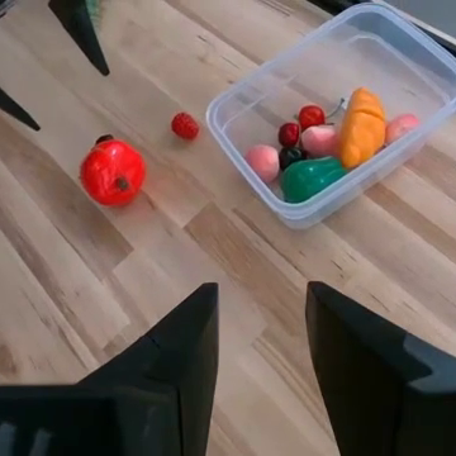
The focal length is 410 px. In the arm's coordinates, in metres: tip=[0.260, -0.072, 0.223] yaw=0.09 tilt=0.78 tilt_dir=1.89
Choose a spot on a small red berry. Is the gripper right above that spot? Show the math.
Small red berry: at (185, 126)
Going straight down, the gripper lands at: (308, 366)
Error right in the image ≈ -0.102 m
Error up in the image ≈ 0.225 m
Image right, in the arm's axes = (cos(yaw), sin(yaw)) = (cos(0.09), sin(0.09)) = (0.996, 0.090)
Image up, in the arm's axes = (-sin(yaw), cos(yaw)) = (-0.090, 0.996)
Move = error right * image right + error up * image up = -0.102 * (0.996, 0.090) + 0.225 * (-0.090, 0.996) = (-0.122, 0.215) m
Goal = tip + move = (0.260, -0.072) + (-0.122, 0.215) = (0.138, 0.143) m
Length of the move = sqrt((-0.122)^2 + 0.215^2) = 0.247 m
Lined up (within 0.02 m)? 0.247 >= 0.02, so no
